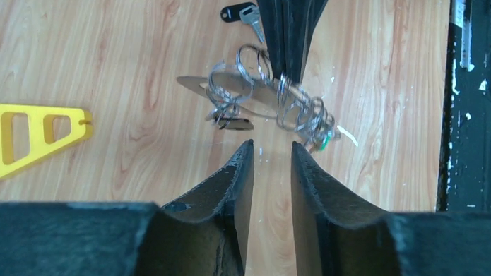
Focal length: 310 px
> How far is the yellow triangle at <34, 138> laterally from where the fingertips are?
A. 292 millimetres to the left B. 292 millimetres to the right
A.
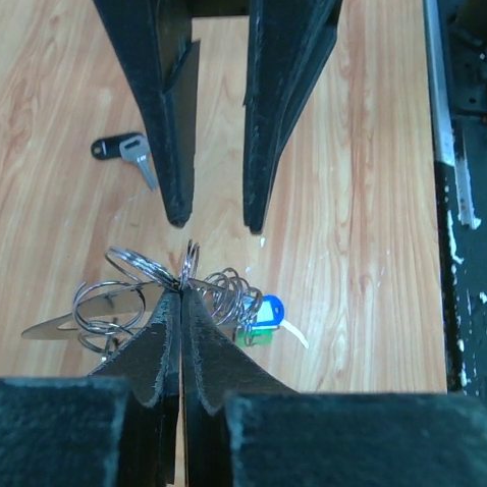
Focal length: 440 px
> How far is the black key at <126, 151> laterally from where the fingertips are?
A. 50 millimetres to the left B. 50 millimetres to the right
A.
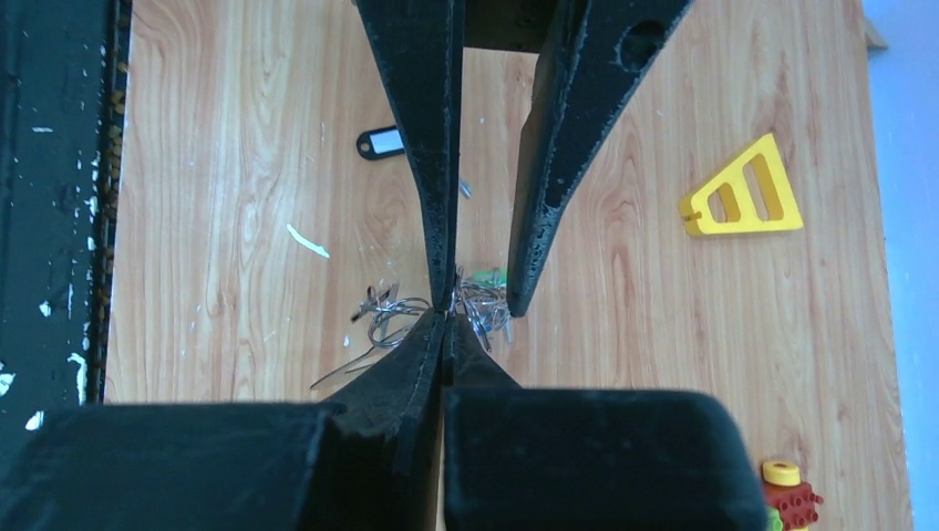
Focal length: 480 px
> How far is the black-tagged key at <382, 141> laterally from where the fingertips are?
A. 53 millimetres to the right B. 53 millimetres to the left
B.
